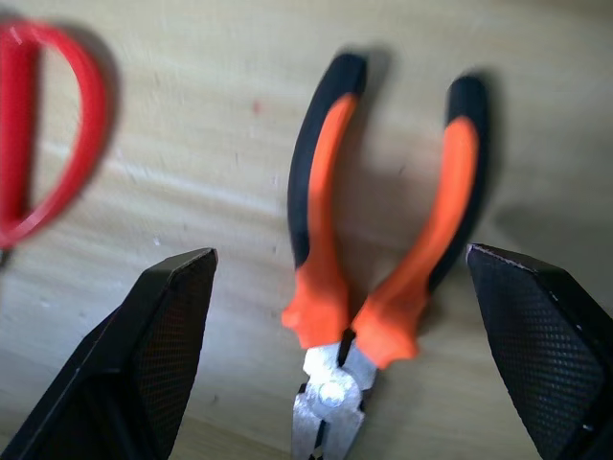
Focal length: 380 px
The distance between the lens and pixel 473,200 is 12 centimetres.
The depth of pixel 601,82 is 12 centimetres.
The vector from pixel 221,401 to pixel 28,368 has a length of 9 centimetres.
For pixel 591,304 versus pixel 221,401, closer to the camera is pixel 591,304.
